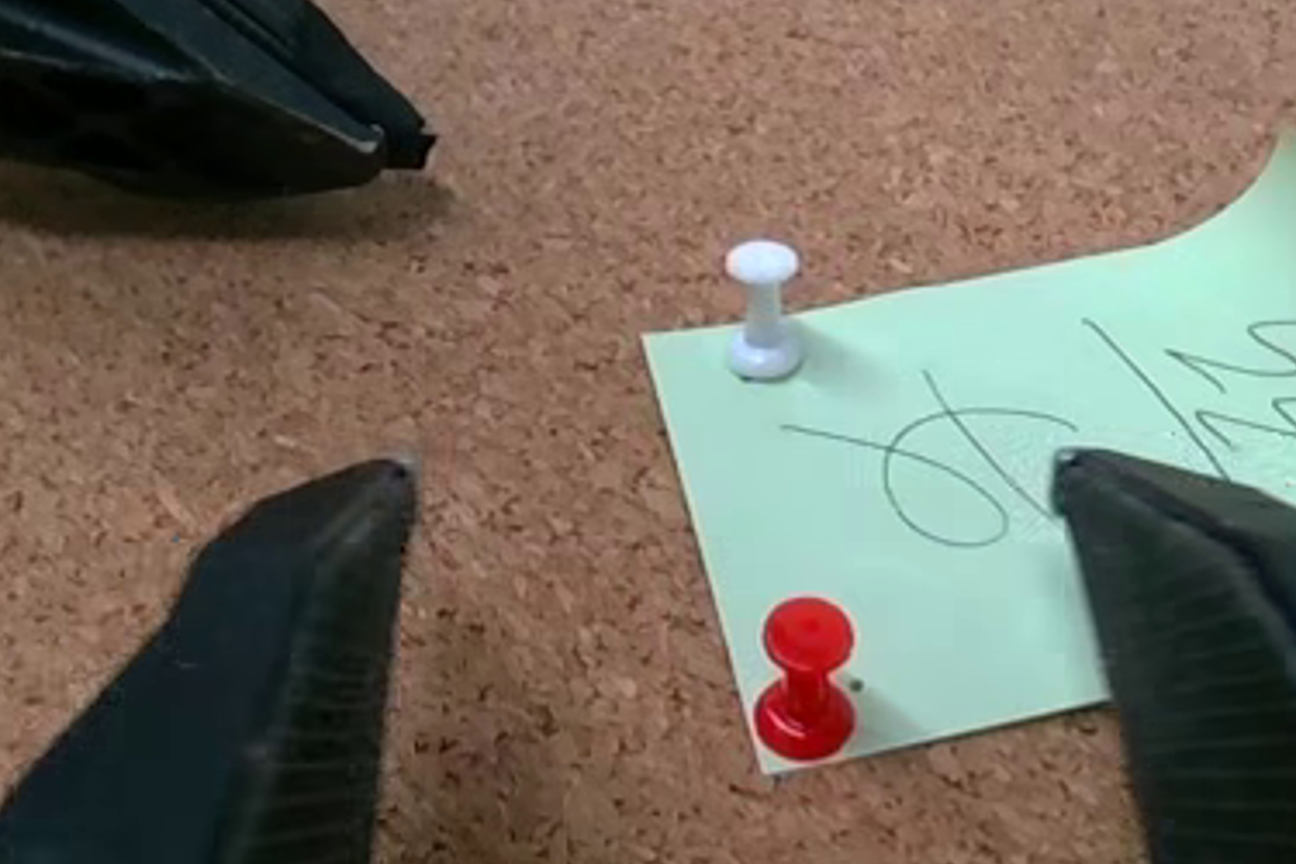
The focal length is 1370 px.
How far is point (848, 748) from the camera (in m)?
0.11
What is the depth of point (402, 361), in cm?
14.0
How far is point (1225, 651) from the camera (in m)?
0.08
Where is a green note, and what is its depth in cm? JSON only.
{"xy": [1294, 350], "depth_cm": 13.4}
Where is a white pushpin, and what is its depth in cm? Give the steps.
Pixel: (765, 350)
Endpoints: (765, 240), (765, 378)
Apparent span = 378 − 240 = 138 px
True span ≈ 1.4 cm
Distance from the camera = focal length × true span / apparent span = 1370 × 1.4 / 138 = 13.9 cm
